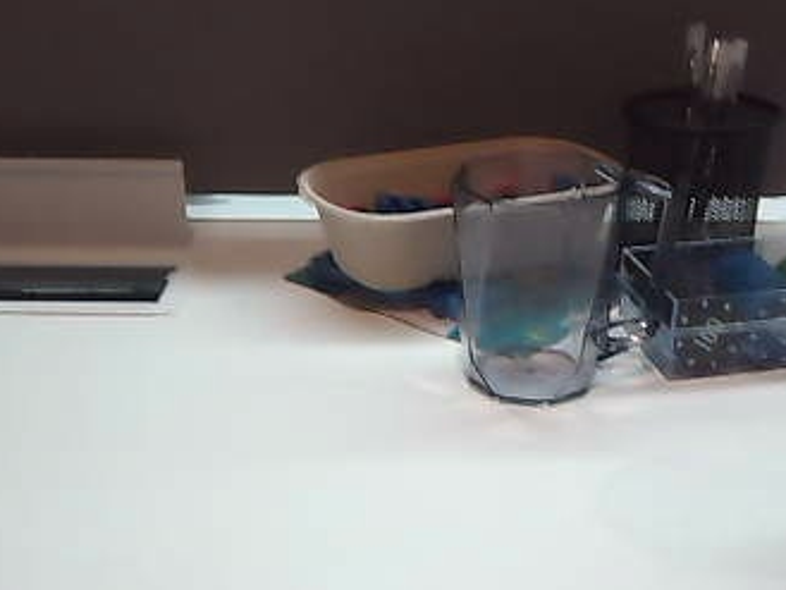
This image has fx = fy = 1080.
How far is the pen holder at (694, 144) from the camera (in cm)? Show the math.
Actual size ≈ 7.6 cm
Edges: (629, 164), (763, 164)
Size in pixels = 763 − 629 = 134 px
Distance = focal length × actual size ÷ size in pixels = 1080 × 7.6 ÷ 134 = 61.3 cm
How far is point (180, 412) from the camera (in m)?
0.511
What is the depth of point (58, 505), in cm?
44.2
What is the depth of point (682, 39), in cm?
66.4
